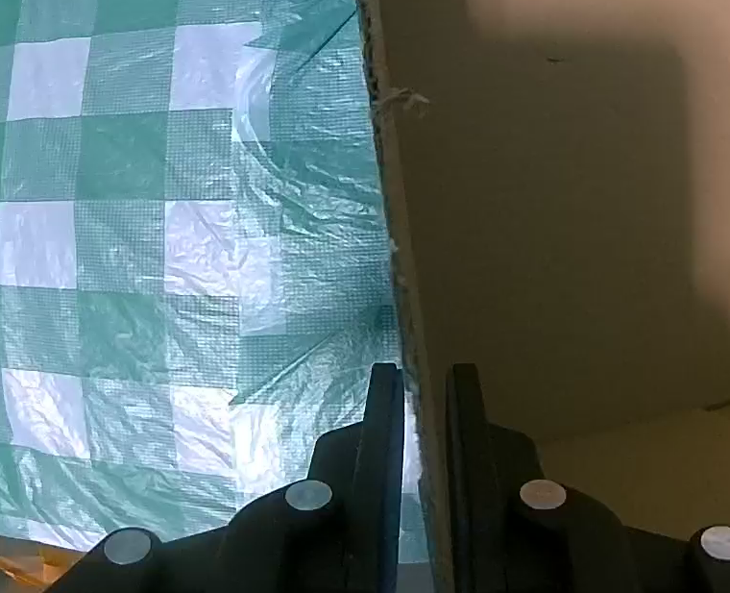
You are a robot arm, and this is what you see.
- the point at (165, 517) camera distance: 7 inches
- depth reading for the point at (619, 478): 5 inches
- depth of the point at (116, 260): 7 inches
- the point at (563, 183) depth (from camera): 7 inches
- d(the point at (563, 183), the point at (116, 260)): 6 inches
- camera depth of the point at (4, 482): 7 inches
